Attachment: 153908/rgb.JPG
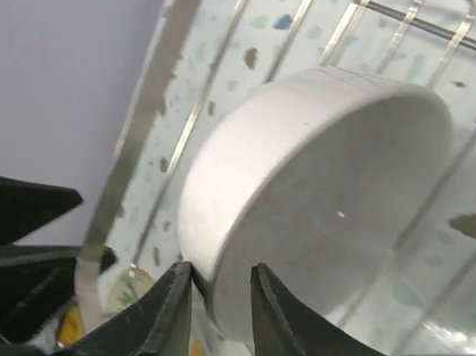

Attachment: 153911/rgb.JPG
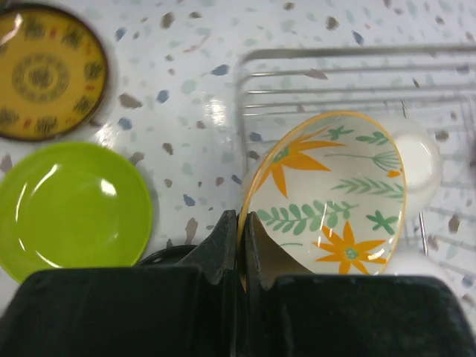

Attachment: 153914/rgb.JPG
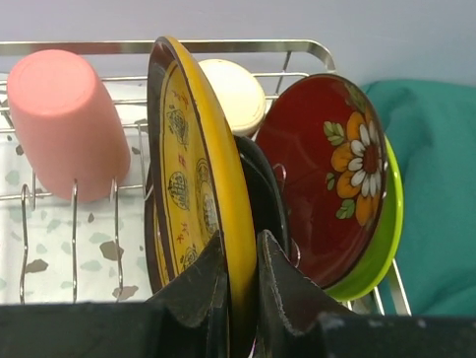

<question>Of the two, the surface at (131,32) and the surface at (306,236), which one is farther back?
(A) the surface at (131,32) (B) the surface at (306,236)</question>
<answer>A</answer>
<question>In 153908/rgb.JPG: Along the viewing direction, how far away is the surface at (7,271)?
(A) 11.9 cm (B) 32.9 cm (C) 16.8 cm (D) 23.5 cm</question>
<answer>D</answer>
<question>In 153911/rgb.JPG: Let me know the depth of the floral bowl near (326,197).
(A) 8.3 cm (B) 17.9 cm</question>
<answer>B</answer>
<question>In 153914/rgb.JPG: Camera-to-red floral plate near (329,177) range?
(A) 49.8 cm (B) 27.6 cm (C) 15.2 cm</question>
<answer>B</answer>
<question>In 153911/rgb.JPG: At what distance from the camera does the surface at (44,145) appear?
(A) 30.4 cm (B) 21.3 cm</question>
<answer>A</answer>
